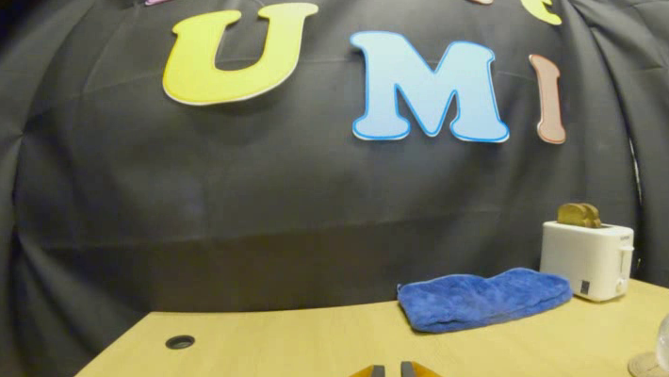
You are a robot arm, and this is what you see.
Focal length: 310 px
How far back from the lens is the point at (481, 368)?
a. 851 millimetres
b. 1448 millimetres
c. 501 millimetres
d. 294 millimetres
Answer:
d
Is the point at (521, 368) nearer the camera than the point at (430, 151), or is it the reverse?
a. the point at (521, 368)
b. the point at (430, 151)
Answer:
a
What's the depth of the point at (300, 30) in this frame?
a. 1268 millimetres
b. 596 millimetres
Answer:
b
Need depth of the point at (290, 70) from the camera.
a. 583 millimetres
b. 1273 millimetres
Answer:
a
